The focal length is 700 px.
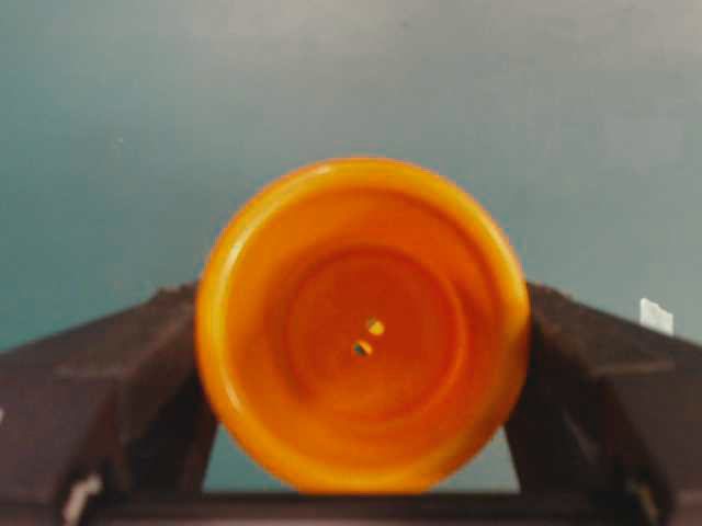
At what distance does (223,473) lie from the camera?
25.0cm

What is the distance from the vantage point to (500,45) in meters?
0.263

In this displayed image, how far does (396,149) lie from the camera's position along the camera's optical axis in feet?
0.853

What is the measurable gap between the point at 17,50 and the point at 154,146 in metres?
0.066

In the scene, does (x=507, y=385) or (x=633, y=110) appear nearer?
(x=507, y=385)

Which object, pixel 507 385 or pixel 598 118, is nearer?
pixel 507 385

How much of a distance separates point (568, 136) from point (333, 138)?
8.7 centimetres

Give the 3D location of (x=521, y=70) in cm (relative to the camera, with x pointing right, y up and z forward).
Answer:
(6.9, 7.1, 26.2)

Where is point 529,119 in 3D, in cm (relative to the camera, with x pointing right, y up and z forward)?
(7.1, 5.2, 26.0)

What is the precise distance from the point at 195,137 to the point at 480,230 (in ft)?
0.558

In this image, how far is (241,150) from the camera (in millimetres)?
261

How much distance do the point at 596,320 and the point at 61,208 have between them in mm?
212

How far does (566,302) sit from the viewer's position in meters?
0.117

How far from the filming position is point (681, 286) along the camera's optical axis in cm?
25.2

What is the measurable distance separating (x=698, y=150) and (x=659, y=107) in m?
0.021

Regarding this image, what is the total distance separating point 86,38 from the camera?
267mm

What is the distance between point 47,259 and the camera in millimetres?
259

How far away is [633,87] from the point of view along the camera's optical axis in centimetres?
26.0

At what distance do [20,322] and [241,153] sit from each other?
103 millimetres

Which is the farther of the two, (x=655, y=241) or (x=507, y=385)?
(x=655, y=241)

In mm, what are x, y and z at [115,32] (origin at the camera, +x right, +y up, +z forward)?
(-85, 87, 267)
